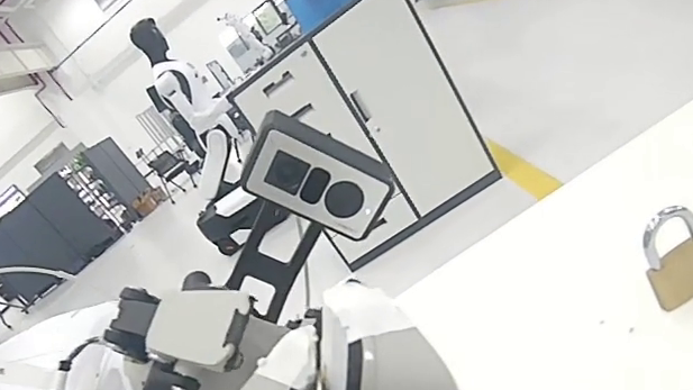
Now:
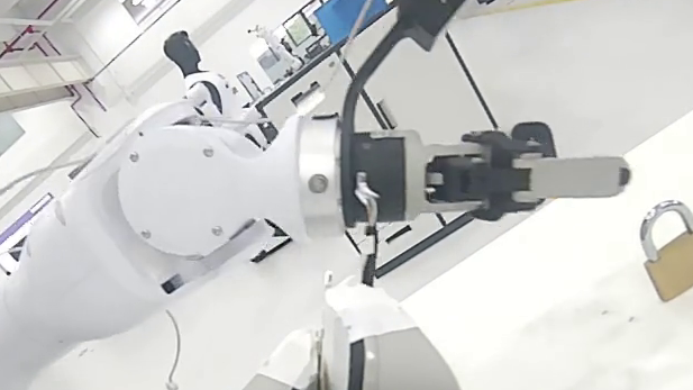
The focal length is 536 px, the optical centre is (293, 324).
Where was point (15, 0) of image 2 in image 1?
out of view
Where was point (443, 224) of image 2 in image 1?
[418, 216]
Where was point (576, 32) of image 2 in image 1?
[546, 23]
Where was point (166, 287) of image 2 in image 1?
moved
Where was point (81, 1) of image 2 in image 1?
out of view
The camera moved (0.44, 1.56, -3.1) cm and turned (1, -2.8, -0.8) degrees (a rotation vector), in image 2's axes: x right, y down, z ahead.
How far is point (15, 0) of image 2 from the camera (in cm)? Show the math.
Same point in image 1: out of view, so can't triangulate
Depth: about 606.2 cm
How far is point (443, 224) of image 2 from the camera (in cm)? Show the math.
Same point in image 1: (418, 216)
Lens distortion: small
Corrected for the turn = (418, 216) rotated by (-1, 2.8, 0.8) degrees = (447, 226)
Shift in x = 447 - 443 = 4 px, too small to triangulate
Depth: about 231.4 cm
